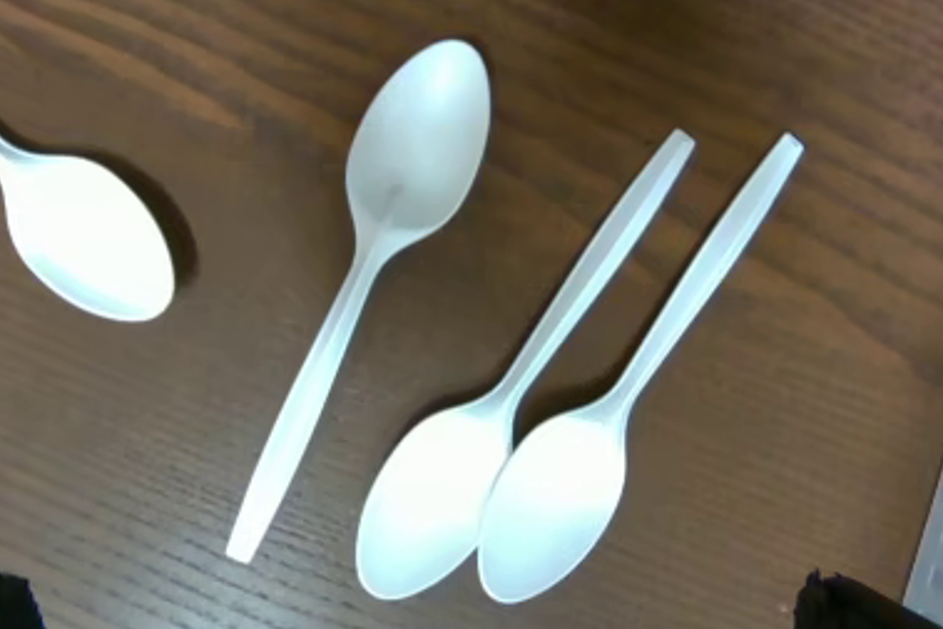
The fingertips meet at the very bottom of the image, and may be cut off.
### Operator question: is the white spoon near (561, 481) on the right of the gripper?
yes

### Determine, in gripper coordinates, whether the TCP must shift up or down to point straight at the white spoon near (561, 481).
down

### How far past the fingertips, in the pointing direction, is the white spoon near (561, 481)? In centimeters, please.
~12.5 centimetres

